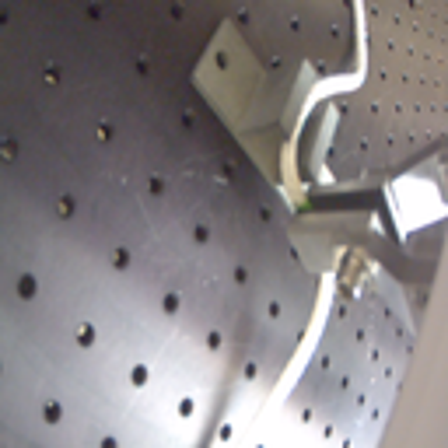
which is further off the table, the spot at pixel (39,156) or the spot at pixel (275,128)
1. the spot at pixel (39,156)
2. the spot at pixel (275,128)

2

